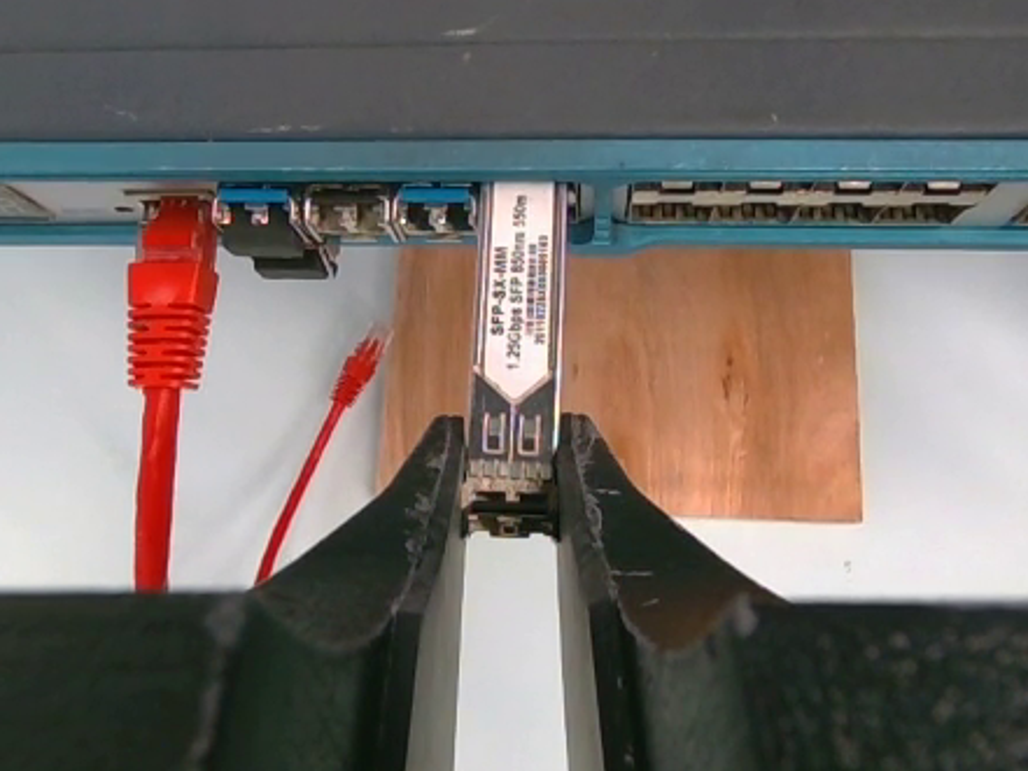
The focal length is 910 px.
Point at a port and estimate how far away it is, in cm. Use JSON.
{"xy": [679, 201], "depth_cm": 16.2}
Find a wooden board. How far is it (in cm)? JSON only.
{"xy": [709, 359], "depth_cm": 42.1}
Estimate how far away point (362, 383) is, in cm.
43.5
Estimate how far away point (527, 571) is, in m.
0.414
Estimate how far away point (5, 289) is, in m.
0.476
